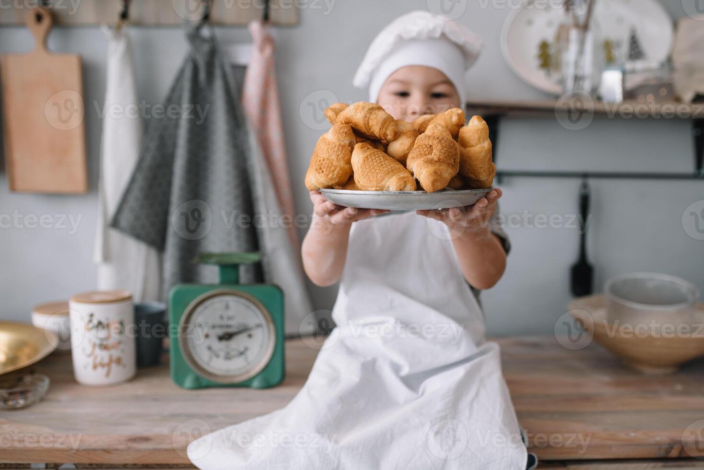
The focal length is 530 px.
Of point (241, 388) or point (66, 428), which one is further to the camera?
point (241, 388)

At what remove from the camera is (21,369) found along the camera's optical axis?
1.02 metres

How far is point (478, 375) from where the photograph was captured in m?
0.89

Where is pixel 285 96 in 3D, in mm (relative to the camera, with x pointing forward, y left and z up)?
(1359, 170, 355)

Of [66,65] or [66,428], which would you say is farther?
[66,65]

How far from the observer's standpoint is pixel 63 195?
4.49ft

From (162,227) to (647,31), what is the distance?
4.31ft

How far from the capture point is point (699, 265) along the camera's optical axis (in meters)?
1.49

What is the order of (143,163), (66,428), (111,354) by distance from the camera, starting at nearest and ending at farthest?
1. (66,428)
2. (111,354)
3. (143,163)

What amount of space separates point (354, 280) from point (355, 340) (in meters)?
0.11

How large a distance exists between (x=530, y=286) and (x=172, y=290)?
3.08 ft

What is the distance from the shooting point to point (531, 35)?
1340mm

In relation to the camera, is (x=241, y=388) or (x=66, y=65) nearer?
(x=241, y=388)

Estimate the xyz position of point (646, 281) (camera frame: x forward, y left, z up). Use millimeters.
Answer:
(1307, -725, -115)

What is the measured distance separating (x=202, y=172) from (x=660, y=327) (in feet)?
3.53

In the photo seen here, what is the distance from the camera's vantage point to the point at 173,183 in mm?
1255

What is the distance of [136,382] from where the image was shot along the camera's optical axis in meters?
1.08

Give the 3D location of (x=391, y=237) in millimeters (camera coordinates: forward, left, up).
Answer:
(1017, -76, -5)

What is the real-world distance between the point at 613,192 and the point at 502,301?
420 millimetres

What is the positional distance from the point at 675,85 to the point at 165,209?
4.27ft

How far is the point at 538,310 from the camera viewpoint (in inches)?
58.0

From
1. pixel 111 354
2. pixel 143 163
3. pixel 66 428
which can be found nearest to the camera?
pixel 66 428

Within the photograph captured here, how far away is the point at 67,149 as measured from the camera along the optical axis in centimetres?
131
